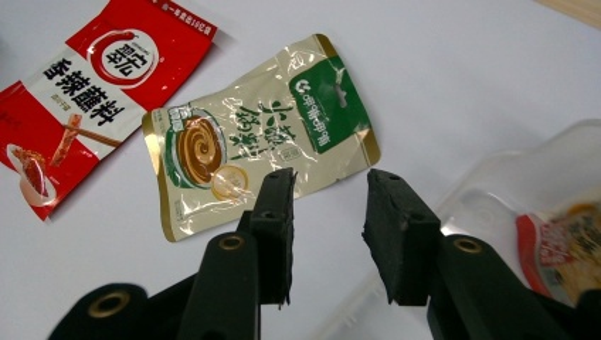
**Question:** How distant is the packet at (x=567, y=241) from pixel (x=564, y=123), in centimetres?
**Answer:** Approximately 12.4 centimetres.

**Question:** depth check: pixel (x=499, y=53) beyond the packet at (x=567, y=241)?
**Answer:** yes

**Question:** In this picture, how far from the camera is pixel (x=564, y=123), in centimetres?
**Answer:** Estimated at 22.7 centimetres.

